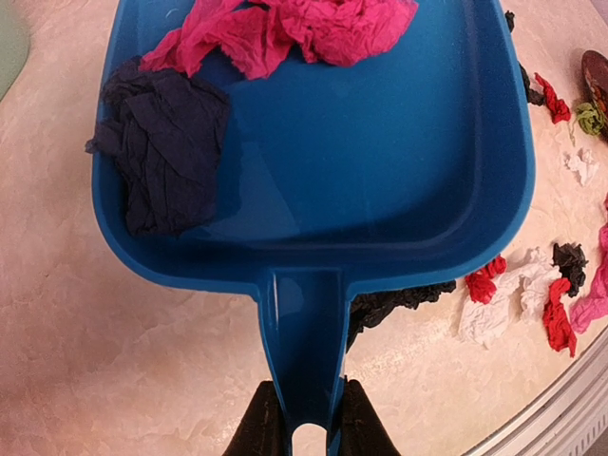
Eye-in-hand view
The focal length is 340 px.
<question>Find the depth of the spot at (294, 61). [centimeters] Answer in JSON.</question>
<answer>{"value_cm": 8.9}</answer>
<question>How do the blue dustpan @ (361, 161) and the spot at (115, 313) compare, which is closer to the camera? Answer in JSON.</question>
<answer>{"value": "blue dustpan @ (361, 161)"}</answer>
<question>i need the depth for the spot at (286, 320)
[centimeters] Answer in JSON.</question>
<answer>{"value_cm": 7.8}</answer>
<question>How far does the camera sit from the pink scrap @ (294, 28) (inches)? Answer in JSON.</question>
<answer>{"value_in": 3.0}</answer>
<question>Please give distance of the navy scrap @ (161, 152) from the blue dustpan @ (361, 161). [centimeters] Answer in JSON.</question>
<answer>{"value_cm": 5.2}</answer>
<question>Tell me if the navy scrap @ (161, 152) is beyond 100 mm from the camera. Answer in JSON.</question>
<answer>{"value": false}</answer>
